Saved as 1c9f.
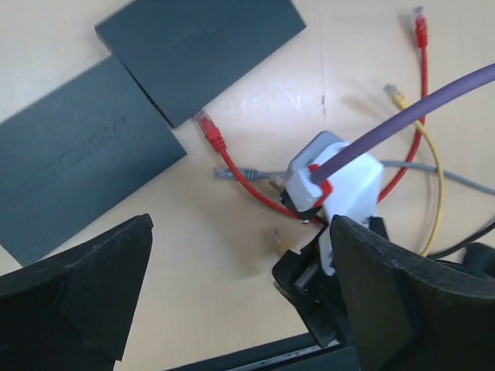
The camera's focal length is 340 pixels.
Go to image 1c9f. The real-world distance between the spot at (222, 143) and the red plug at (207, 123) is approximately 0.023 metres.
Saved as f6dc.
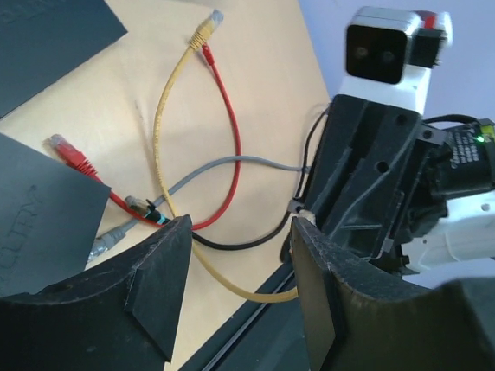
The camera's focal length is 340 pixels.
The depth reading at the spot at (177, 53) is 0.422 metres.
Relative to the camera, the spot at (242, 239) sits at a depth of 0.439 metres.
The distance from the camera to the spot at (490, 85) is 0.671 metres.
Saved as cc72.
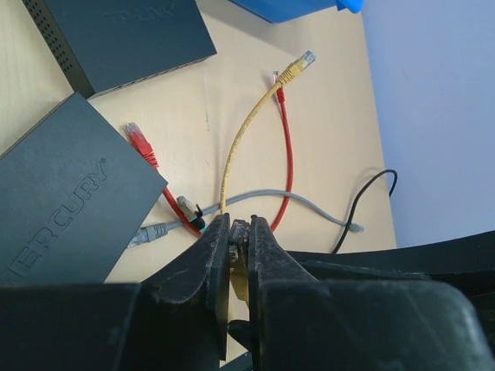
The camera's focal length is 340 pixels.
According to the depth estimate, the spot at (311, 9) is 0.452 metres from the camera.
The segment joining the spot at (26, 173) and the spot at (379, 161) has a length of 0.755 metres.
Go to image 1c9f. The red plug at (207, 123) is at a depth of 0.314 metres.
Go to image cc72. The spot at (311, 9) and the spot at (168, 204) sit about 0.330 metres from each other.
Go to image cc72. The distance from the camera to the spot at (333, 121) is 0.629 metres.
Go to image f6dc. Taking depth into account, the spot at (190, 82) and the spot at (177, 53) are 0.039 metres apart.
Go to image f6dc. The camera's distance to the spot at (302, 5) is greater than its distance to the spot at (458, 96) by 0.115 metres.
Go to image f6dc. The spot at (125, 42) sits 0.359 metres from the camera.
